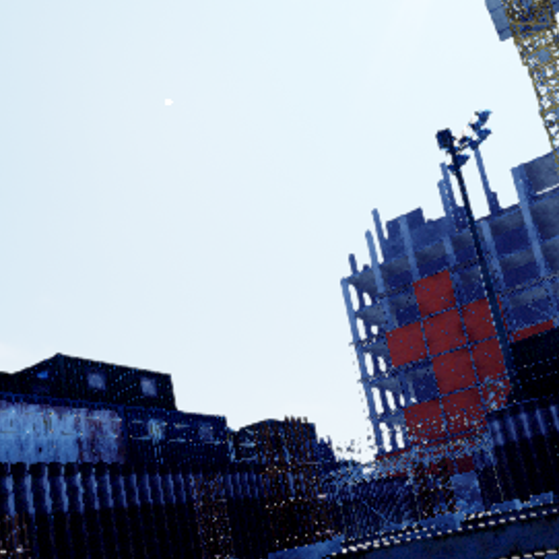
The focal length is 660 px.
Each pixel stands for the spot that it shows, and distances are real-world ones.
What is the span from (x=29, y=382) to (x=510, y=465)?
17.8m

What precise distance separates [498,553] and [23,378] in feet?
74.3

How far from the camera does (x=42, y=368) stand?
2481 centimetres

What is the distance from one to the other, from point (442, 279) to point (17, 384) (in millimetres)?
47566

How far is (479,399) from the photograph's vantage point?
59884 millimetres

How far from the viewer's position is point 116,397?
85.4 ft

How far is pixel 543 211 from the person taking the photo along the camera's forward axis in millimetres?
66159

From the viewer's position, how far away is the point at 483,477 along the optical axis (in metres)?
33.4

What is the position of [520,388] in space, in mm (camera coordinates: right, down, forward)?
(8847, 4086, 23169)

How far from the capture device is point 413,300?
7106 centimetres

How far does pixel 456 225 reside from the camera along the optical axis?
7547 cm

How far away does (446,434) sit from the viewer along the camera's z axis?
60630 mm

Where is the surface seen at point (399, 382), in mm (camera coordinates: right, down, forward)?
(13202, 11650, 70335)

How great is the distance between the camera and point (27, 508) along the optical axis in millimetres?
15002

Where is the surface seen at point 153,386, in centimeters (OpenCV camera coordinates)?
(-526, 479, 2813)

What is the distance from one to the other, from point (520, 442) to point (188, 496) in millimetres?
11522

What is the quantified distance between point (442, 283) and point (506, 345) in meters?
41.8

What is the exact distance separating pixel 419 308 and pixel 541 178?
81.3 ft
